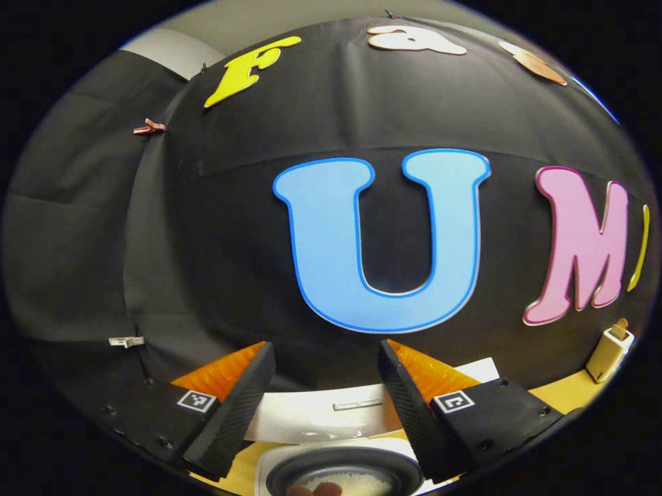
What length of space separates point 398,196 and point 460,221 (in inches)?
3.90

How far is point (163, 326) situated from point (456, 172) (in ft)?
2.44

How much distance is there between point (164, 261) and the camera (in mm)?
466

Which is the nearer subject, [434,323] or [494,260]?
[494,260]

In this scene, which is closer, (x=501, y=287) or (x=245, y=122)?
(x=501, y=287)

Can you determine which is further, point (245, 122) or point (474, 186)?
point (245, 122)

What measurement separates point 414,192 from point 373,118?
0.16 m

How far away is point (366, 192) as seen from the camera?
12.49 inches

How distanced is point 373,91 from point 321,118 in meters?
0.12

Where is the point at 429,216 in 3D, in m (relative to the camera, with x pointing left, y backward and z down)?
(-0.141, -0.291, -0.052)

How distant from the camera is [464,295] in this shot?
0.28m

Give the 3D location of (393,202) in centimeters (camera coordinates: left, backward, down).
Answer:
(-9.1, -30.5, -7.5)

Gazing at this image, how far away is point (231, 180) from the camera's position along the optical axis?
1.308 ft

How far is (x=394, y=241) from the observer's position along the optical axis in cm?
31.0

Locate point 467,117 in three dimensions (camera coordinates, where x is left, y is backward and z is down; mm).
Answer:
(-223, -248, -244)

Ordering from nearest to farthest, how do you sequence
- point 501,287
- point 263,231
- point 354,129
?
point 501,287 < point 354,129 < point 263,231

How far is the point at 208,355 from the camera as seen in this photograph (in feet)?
1.52

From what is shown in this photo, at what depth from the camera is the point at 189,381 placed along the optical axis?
77 millimetres

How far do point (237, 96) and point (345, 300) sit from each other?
0.61 meters

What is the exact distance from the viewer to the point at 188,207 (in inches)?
17.67

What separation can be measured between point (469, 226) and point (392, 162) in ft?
0.52

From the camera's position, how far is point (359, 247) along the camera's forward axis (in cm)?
32.6

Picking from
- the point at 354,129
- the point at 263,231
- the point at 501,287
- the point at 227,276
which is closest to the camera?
the point at 501,287
